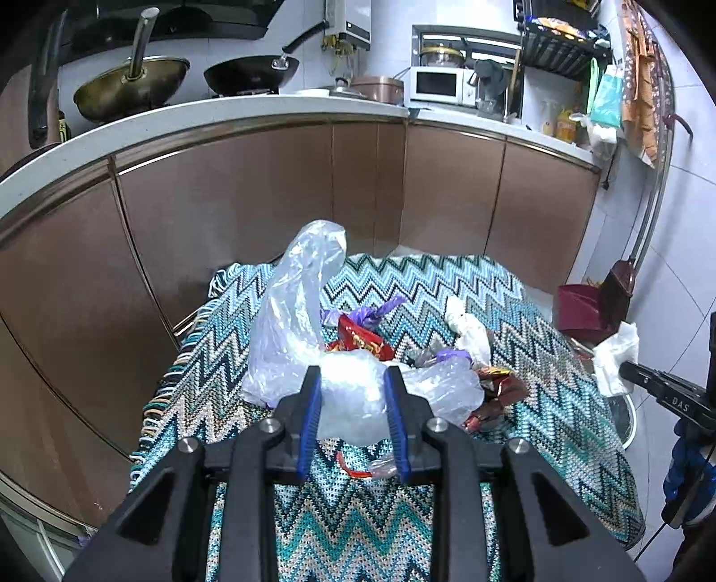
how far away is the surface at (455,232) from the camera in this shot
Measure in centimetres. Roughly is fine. About 123 cm.
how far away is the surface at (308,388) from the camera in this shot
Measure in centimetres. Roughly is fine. About 10 cm.
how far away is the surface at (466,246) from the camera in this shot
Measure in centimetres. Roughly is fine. About 124 cm.
